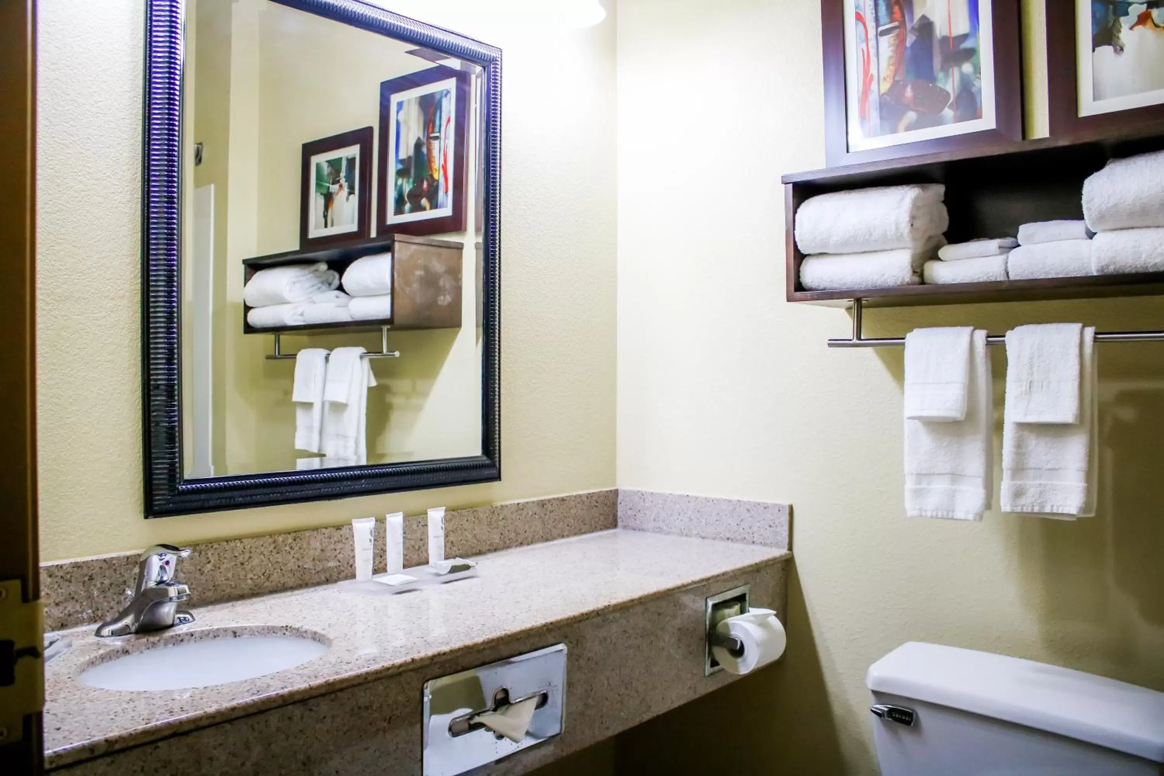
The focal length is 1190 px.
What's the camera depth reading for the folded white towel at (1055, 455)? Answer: 2.04 metres
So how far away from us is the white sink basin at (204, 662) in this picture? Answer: 1.97 metres
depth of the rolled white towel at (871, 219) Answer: 2.21 metres
